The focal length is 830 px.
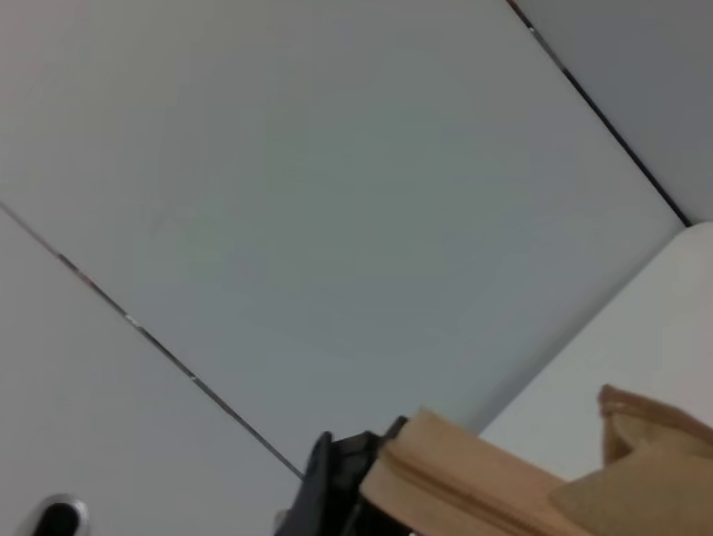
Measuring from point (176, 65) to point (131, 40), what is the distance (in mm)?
37

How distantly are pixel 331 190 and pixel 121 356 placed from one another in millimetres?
217

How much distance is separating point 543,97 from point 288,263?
10.41 inches

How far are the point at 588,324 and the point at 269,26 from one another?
0.38 metres

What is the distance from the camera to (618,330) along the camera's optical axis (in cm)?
70.2

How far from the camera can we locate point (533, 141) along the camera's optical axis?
73.0cm

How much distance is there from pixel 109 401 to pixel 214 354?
0.09 m

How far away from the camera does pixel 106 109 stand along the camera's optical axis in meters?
0.64

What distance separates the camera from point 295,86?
2.212 feet

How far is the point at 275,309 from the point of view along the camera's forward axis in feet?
2.30

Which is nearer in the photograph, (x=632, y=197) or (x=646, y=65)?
(x=646, y=65)

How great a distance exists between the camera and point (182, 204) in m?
0.67

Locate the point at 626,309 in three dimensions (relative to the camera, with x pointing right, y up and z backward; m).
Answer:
(0.233, -0.036, -0.718)

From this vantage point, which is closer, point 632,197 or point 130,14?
point 130,14

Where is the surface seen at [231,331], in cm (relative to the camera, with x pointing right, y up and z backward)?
(-10.4, -5.3, -69.6)

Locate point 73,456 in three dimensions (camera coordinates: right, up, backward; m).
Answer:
(-0.229, -0.153, -0.682)

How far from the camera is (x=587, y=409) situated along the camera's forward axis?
0.65 m

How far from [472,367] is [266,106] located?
0.29 m

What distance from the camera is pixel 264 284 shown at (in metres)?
0.70

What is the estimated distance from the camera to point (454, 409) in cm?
75.5
